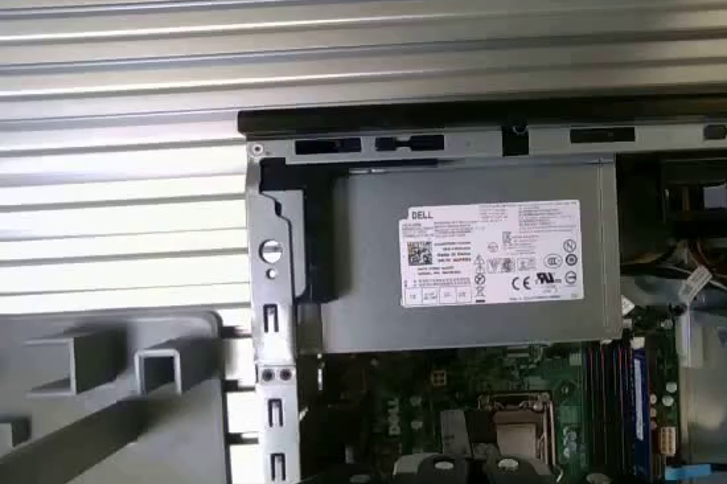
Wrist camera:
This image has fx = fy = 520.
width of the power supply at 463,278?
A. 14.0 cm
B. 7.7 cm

B

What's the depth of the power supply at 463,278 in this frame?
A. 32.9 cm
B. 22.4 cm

B

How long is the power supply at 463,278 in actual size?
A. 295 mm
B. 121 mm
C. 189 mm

B

